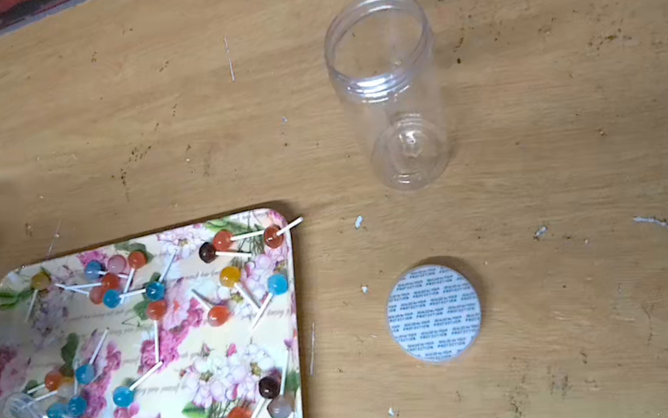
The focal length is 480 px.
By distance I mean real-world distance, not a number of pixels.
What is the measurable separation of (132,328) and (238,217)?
0.119 m

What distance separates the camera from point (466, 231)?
0.316 meters

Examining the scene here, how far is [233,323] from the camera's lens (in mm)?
331

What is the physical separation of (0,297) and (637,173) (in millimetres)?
495

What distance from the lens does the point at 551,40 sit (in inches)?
13.75

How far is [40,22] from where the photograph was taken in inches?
21.85

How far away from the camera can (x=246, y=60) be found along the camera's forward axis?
426mm

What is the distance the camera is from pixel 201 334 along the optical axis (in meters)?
0.334

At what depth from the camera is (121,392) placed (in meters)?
0.323

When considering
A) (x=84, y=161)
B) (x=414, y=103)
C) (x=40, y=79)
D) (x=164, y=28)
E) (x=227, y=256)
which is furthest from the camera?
(x=40, y=79)

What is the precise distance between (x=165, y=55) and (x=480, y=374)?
1.265 feet

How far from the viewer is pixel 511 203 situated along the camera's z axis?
0.315 metres

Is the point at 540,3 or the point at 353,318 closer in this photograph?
the point at 353,318

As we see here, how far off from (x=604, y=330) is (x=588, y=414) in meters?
0.042

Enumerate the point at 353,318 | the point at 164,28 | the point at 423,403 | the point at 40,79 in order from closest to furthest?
the point at 423,403
the point at 353,318
the point at 164,28
the point at 40,79

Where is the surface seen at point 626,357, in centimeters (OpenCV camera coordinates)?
(14.7, 7.2, 27.0)

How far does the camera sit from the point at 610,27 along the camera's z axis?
1.120 feet

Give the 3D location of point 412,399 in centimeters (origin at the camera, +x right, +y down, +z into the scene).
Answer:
(4.4, 10.5, 28.7)

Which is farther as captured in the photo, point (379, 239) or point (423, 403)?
point (379, 239)

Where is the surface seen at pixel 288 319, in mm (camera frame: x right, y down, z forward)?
(-33, 71, 322)

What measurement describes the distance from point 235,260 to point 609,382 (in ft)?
0.768

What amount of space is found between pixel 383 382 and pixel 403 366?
15 millimetres

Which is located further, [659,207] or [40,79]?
[40,79]
